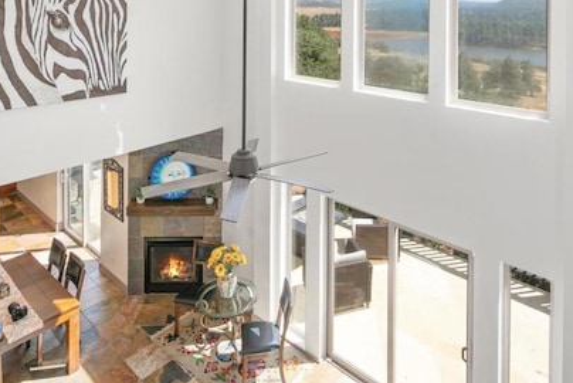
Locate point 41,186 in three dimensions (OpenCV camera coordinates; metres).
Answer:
(-4.88, -0.10, 11.00)

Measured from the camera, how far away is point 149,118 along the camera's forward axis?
626 cm

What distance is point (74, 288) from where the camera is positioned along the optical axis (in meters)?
8.26

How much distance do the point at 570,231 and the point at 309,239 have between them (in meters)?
3.25

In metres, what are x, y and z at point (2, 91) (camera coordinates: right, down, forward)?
(-2.48, -0.88, 4.82)

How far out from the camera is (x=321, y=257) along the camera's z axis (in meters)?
6.44

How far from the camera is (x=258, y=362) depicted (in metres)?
6.56

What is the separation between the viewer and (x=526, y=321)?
452 centimetres

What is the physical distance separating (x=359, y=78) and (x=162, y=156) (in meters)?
3.39

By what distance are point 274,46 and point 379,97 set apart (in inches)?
67.8

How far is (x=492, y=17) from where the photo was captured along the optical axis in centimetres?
443

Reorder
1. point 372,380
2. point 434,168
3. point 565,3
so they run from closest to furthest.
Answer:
point 565,3
point 434,168
point 372,380

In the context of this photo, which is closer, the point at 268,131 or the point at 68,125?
the point at 68,125

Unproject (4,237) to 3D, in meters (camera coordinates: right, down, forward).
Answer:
(-5.25, 0.86, 10.31)

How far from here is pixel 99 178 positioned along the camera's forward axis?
9.02 m

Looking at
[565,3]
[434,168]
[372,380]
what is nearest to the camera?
[565,3]

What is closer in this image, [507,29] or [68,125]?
[507,29]

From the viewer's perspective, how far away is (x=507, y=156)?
13.9 ft

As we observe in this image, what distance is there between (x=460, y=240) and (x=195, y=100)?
370 centimetres

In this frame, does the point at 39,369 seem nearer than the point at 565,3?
No

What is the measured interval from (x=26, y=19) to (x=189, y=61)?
2.03 m

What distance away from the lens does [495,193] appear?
434 centimetres

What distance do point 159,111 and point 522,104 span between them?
3.96m
